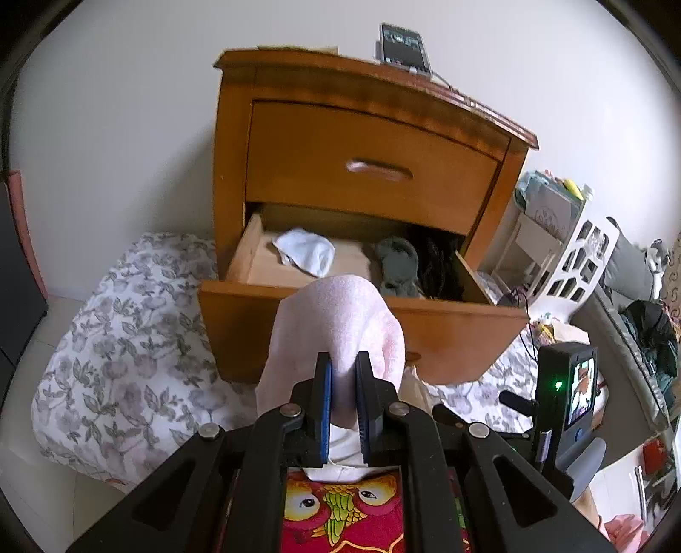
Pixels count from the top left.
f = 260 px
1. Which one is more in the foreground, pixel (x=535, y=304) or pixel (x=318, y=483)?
pixel (x=318, y=483)
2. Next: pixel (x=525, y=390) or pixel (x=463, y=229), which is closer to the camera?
pixel (x=463, y=229)
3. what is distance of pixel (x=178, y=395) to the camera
362 mm
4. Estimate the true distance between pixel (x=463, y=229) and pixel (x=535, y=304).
533 mm
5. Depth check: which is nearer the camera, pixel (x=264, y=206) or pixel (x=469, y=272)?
pixel (x=469, y=272)
